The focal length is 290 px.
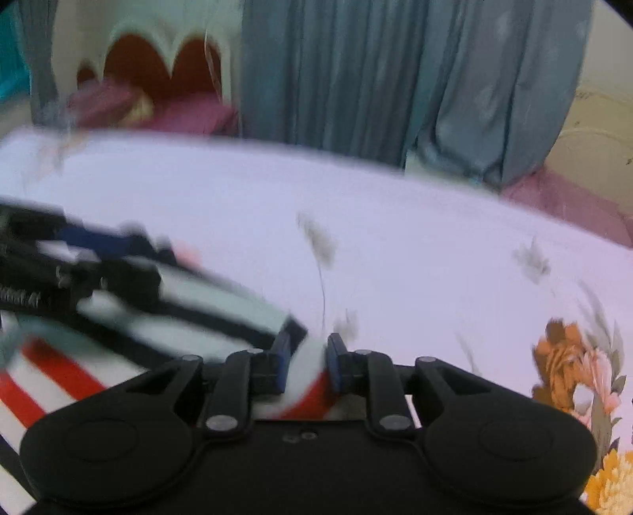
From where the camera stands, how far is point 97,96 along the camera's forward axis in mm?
960

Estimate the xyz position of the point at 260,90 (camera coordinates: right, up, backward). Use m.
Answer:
(-0.241, 0.840, -1.195)

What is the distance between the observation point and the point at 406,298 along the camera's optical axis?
22.1 cm

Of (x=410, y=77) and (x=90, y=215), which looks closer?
(x=90, y=215)

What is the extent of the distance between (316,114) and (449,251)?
3.890ft

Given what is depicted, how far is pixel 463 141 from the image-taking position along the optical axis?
1.07m

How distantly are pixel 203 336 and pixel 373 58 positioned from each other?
126.1cm

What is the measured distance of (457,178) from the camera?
116.0 cm

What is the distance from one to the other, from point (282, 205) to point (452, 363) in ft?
0.69

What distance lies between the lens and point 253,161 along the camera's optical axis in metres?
0.35

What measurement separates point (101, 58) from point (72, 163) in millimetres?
1699

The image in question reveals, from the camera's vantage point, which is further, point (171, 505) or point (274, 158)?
point (274, 158)

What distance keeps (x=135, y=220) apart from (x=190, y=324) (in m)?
0.15

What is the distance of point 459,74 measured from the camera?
898mm

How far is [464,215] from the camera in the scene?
299 mm

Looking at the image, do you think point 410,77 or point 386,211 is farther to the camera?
point 410,77

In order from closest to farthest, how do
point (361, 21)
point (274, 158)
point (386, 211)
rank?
point (386, 211)
point (274, 158)
point (361, 21)

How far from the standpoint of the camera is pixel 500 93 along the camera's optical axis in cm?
88.3

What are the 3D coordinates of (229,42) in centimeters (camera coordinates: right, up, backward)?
(-39.8, 109.3, -107.8)

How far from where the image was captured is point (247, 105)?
1.26 m

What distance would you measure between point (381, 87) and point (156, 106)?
1233 mm

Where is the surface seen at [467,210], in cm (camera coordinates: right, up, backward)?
(18.0, 6.8, -30.5)

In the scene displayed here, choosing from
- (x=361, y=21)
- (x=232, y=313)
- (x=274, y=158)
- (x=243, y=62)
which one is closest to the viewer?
(x=232, y=313)
